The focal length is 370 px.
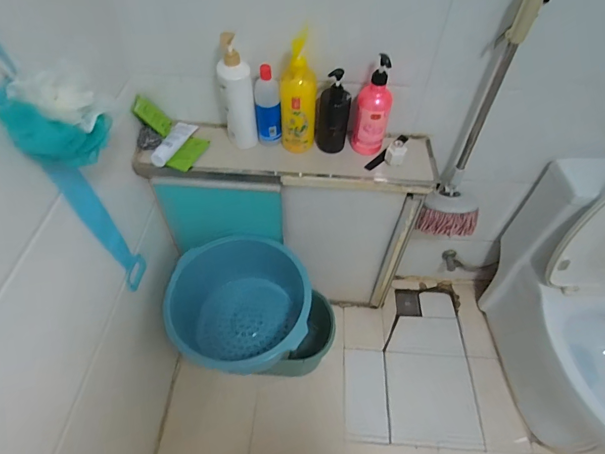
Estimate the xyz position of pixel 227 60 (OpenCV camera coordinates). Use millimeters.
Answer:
(-159, -349, 780)

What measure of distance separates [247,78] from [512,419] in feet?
4.278

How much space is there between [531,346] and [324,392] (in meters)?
0.676

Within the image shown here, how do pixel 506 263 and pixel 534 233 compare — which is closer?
pixel 534 233

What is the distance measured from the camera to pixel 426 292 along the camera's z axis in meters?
1.489

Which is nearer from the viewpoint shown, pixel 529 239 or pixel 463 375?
pixel 529 239

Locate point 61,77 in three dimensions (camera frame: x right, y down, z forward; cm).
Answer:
(-35.5, -22.0, 54.6)

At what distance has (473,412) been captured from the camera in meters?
1.233

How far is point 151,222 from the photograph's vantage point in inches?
40.19

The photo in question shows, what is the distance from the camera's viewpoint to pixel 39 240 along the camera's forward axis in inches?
24.10

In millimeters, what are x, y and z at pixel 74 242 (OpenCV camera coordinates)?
(-428, 30, 696)

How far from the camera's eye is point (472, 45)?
78.1 cm

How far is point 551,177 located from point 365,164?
484mm

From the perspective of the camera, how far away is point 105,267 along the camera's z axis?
80.1 centimetres

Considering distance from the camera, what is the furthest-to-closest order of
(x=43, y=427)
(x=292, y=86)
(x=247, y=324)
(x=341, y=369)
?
1. (x=341, y=369)
2. (x=247, y=324)
3. (x=292, y=86)
4. (x=43, y=427)

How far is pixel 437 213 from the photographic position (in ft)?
3.312

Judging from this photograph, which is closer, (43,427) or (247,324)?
(43,427)

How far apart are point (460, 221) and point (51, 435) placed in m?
1.020

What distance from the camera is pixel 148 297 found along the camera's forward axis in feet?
3.359

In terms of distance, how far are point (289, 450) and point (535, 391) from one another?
81.8cm

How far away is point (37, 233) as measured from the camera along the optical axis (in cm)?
60.8

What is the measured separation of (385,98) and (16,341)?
81.2 cm

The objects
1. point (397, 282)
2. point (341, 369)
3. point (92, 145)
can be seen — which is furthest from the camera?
point (397, 282)
